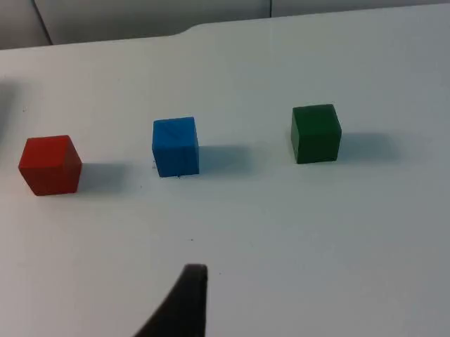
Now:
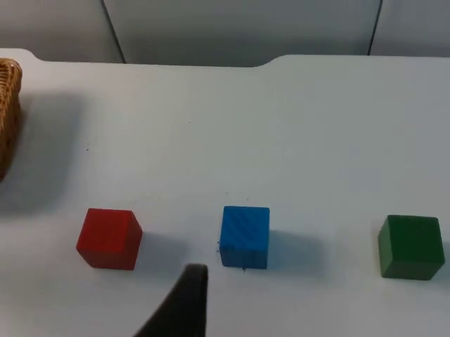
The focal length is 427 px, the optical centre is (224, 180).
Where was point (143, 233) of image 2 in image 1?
[83, 164]
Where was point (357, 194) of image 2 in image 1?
[271, 112]
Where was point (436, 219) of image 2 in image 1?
[331, 105]
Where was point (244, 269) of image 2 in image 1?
[179, 177]
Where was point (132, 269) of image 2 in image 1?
[75, 191]
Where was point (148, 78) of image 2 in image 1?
[77, 52]
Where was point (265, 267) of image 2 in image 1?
[197, 172]
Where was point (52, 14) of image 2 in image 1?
out of view
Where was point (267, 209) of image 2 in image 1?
[192, 118]
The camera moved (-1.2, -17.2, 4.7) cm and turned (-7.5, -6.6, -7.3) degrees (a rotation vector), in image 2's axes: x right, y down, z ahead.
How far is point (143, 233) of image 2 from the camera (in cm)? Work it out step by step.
Match in image 1: (83, 164)
Lens distortion: small
Without the rotation = (83, 164) rotated by (7.5, 6.6, 7.3) degrees = (141, 94)
Disparity in y = 94 - 233 = -139 px
Pixels from centre = 94 - 180 = -86 px
Depth = (focal length × move down - pixels from centre × move ahead) / disparity = (427 × (-17.2) - (-86) × 4.7) / (-139) = (-7344.4 - (-404.2)) / (-139) = -6940.2 / (-139) = 49.9 cm
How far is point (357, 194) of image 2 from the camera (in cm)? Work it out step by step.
Match in image 1: (271, 112)
Lens distortion: small
Without the rotation = (271, 112) rotated by (7.5, 6.6, 7.3) degrees = (336, 61)
Disparity in y = 61 - 194 = -133 px
Pixels from centre = 61 - 180 = -119 px
Depth = (focal length × move down - pixels from centre × move ahead) / disparity = (427 × (-17.2) - (-119) × 4.7) / (-133) = (-7344.4 - (-559.3)) / (-133) = -6785.1 / (-133) = 51.0 cm
